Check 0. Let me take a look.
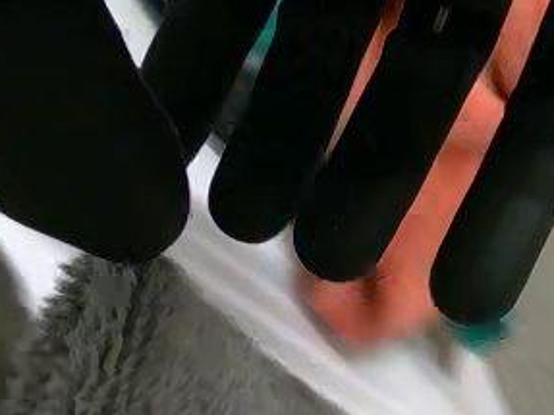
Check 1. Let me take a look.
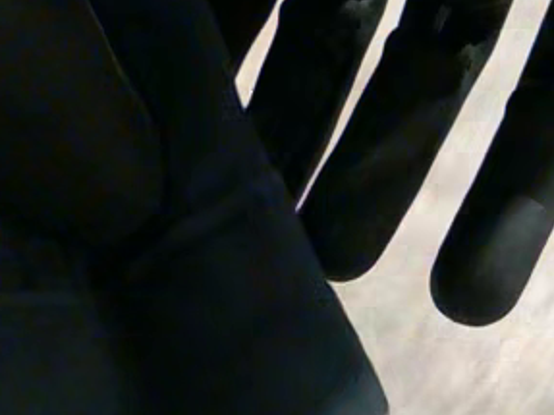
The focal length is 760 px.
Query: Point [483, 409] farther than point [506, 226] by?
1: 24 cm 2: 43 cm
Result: 2
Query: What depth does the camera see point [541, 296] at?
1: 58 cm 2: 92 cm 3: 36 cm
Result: 1
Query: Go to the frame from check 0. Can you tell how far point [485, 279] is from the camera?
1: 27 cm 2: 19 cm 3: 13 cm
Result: 3
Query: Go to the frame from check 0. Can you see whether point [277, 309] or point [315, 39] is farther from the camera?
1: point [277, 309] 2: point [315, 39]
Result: 1
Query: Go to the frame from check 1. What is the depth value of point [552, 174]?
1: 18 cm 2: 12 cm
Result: 2
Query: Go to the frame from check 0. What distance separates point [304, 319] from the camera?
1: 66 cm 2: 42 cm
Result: 2
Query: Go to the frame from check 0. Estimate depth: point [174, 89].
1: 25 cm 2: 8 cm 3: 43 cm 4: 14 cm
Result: 4
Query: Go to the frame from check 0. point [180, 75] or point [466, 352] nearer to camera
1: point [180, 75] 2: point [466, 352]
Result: 1
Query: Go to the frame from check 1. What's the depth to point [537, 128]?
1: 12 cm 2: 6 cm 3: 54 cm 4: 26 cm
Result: 1
